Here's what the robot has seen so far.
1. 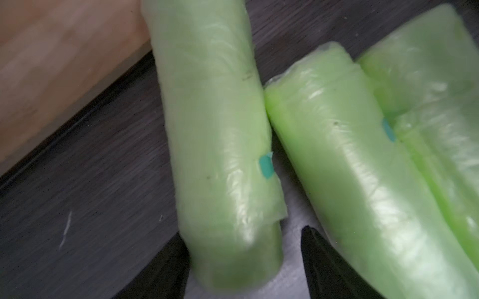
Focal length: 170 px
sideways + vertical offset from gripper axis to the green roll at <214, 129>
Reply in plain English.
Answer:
Aligning the claw with the green roll at <214, 129> in the end effector's frame takes 1.2 cm left and 6.1 cm up.
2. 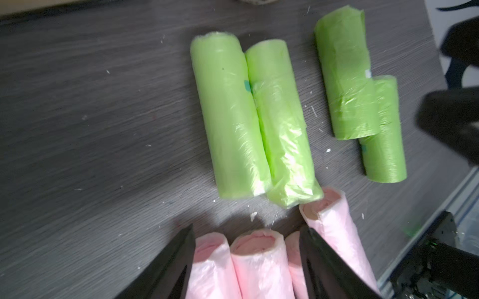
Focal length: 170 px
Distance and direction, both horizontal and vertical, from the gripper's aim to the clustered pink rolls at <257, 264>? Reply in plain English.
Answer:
For a straight-on approach to the clustered pink rolls at <257, 264>, shift the end effector 1.1 cm right and 6.6 cm down.
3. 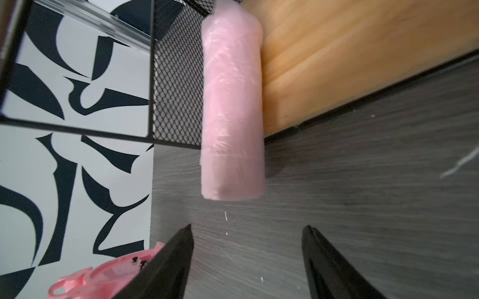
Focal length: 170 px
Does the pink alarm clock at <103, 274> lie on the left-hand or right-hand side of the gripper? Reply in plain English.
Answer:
Measured against the claw, the pink alarm clock at <103, 274> lies left.
